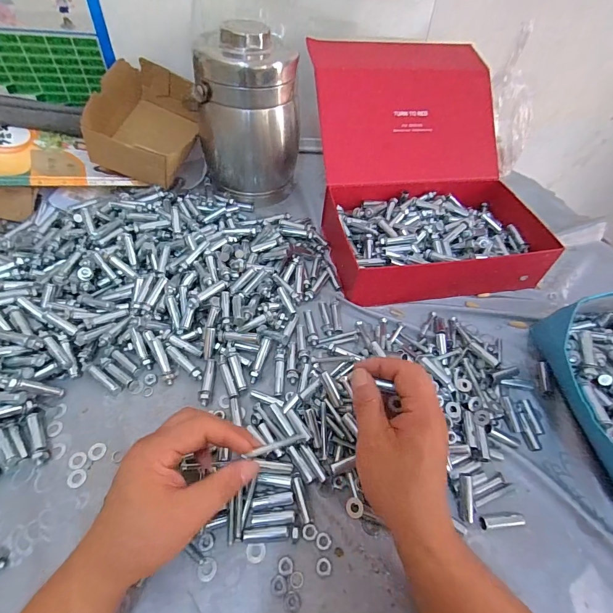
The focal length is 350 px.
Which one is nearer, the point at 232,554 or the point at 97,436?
the point at 232,554

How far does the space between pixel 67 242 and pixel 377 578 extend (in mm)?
522

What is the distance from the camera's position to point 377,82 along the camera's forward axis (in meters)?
0.55

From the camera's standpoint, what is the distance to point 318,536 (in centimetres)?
31.2

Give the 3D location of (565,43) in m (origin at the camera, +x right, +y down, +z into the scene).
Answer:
(0.621, -0.631, 0.836)

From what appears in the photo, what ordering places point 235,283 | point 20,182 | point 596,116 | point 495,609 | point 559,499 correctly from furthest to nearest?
1. point 596,116
2. point 20,182
3. point 235,283
4. point 559,499
5. point 495,609

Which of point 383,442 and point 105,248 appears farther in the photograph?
point 105,248

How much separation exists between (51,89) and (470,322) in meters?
0.81

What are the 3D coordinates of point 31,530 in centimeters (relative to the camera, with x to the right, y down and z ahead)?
(-24.0, 19.5, 30.4)

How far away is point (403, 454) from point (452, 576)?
80 mm

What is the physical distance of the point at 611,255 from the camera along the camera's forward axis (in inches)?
23.45

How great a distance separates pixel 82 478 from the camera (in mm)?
330

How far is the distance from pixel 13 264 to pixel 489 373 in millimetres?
599

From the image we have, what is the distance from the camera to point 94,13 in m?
0.55

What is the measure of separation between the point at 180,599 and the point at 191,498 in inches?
4.26

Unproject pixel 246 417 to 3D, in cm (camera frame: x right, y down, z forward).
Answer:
(-6.4, 12.0, 37.7)

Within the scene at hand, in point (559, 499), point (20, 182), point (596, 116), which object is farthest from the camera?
point (596, 116)

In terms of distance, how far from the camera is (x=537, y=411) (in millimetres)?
401

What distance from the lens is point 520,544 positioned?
327mm

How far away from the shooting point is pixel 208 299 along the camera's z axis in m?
0.43

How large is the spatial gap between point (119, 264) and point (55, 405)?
0.606 ft

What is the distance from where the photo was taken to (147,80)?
2.036 feet

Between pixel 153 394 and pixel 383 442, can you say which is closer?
pixel 383 442
